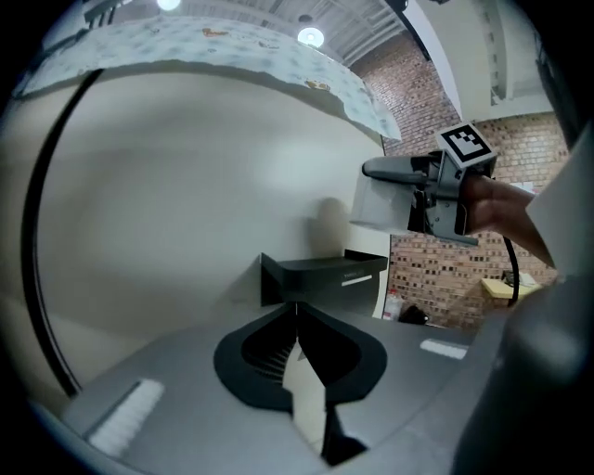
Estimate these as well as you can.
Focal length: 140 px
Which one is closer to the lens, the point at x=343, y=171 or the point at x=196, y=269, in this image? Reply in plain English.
Going with the point at x=196, y=269.
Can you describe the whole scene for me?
A wide, fisheye view looks past a dark gripper toward a large pale panel with a black shelf-like piece on it. On the right, a hand holds another gripper device with a patterned square marker. Brick walls and ceiling lights are visible in the background.
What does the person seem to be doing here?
Operating a hand-held gripper near a pale panel
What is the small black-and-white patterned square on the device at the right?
A square fiducial marker
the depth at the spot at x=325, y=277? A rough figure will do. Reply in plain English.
Somewhere near 148 mm.
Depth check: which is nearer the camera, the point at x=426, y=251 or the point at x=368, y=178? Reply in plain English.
The point at x=368, y=178 is closer to the camera.
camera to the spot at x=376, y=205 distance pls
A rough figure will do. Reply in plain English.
181 mm from the camera.
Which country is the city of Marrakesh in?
Marrakesh is in Morocco.
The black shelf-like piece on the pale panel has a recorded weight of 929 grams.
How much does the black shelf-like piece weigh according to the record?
929 grams
